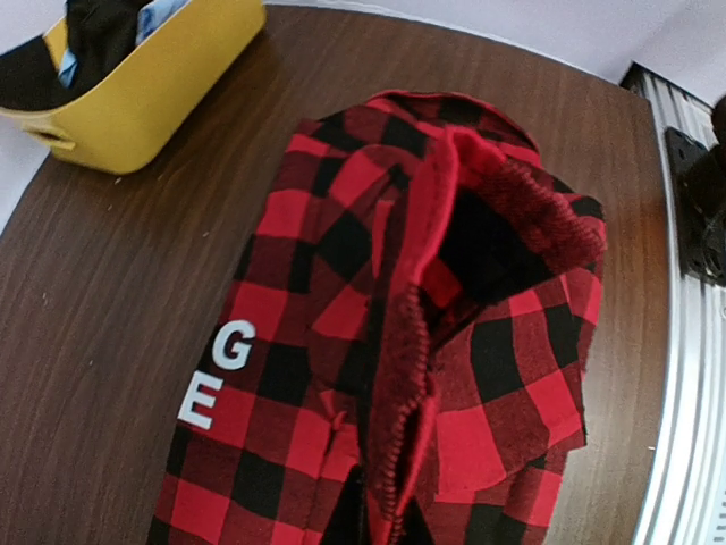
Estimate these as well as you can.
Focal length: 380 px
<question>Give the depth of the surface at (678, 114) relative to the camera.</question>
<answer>Around 361 millimeters.</answer>
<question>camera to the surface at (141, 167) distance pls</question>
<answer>Around 309 millimeters.</answer>
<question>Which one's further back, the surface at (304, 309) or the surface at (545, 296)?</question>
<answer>The surface at (304, 309).</answer>
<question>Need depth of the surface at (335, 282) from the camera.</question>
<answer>Around 258 millimeters.</answer>
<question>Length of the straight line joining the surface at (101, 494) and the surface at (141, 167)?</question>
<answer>Around 292 millimeters.</answer>
